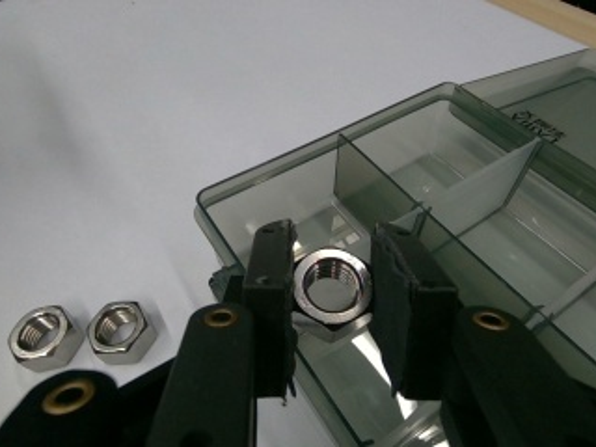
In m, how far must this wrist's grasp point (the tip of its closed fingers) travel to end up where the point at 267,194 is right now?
0.055

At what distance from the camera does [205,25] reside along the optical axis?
0.308m

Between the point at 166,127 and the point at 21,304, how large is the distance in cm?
11.9

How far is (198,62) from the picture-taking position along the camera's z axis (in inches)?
10.85

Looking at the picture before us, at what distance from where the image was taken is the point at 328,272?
0.108 meters

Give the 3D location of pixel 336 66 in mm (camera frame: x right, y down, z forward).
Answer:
(25, -103, 265)

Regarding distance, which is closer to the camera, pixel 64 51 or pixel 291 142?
pixel 291 142

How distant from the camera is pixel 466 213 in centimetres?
16.3

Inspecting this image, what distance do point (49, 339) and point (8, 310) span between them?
0.104 ft

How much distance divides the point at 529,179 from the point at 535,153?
0.016 metres

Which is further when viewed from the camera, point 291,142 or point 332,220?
point 291,142

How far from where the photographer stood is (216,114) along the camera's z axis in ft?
0.785

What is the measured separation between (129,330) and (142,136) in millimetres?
120

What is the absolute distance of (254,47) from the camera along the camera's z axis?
0.285 meters

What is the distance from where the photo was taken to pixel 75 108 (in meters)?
0.249

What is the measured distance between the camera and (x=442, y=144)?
203 mm

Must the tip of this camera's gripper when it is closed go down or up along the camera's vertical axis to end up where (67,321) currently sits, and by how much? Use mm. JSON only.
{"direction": "down", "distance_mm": 28}

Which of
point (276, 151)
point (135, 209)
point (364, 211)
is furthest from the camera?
point (276, 151)

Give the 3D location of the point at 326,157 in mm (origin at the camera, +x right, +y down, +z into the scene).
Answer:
(12, -27, 167)

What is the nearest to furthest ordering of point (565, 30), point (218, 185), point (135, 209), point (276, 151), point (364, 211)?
point (218, 185)
point (364, 211)
point (135, 209)
point (276, 151)
point (565, 30)

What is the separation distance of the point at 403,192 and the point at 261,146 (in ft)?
0.336

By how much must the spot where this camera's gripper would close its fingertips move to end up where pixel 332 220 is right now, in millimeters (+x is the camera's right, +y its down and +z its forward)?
(9, -10, 72)

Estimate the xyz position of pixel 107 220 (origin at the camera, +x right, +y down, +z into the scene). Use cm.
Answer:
(-9.2, -0.1, 19.3)

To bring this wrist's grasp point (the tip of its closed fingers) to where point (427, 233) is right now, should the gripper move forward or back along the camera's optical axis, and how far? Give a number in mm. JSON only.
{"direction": "forward", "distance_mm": 27}

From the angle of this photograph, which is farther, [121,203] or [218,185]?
[121,203]

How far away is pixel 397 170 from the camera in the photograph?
0.665ft

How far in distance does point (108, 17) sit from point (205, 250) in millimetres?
254
